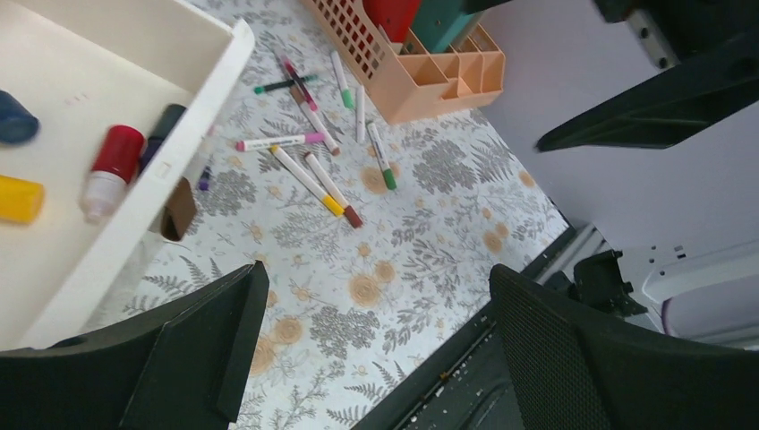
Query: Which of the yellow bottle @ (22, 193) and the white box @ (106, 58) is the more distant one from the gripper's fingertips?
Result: white box
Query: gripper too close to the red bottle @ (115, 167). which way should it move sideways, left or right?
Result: right
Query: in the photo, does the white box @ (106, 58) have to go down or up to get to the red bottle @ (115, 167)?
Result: down
